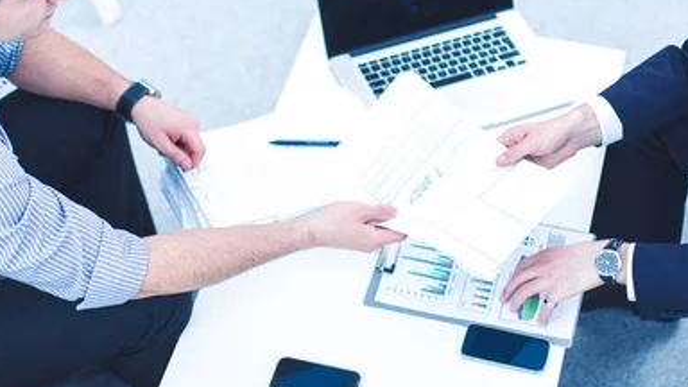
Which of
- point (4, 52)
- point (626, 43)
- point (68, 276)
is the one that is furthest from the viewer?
point (626, 43)

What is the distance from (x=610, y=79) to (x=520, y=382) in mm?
723

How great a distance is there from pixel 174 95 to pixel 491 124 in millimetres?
1225

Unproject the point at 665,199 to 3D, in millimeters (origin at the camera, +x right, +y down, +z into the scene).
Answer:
(701, 14, 2244)

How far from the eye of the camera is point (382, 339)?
5.60 feet

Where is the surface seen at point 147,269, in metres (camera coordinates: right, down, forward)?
(-0.31, 0.12, 1.69)

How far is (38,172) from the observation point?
204 cm

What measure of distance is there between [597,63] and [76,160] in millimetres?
1056

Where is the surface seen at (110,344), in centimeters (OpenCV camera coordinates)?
(-39, 25, 179)

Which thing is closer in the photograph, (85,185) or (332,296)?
(332,296)

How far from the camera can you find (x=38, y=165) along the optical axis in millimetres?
2038

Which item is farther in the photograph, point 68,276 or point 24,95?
point 24,95

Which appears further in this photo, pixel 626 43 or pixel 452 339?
pixel 626 43

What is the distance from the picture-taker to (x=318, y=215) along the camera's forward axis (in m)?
1.72

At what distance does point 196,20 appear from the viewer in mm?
3122

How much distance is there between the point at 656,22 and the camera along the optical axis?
119 inches

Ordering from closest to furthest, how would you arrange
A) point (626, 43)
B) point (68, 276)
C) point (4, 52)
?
1. point (68, 276)
2. point (4, 52)
3. point (626, 43)

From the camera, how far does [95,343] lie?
1.78 metres

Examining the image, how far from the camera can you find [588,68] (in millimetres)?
2081

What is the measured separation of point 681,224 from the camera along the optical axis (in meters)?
2.35

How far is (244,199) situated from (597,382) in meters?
0.95

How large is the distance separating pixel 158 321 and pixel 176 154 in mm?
318

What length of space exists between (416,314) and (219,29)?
63.2 inches
